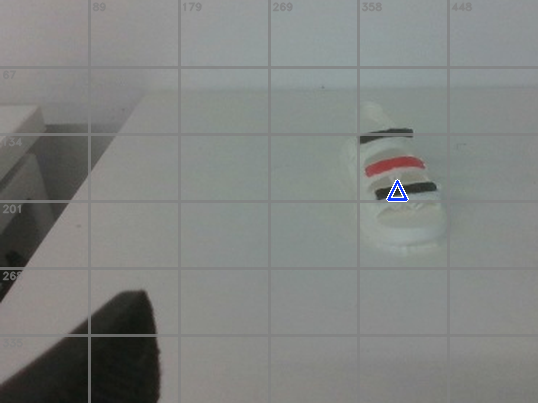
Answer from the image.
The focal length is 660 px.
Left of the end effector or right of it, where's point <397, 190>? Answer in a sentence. The side of the gripper that point <397, 190> is on is the right.
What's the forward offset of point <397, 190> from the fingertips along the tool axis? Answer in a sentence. The fingertips would come level with point <397, 190> after a forward move of 0.293 m.
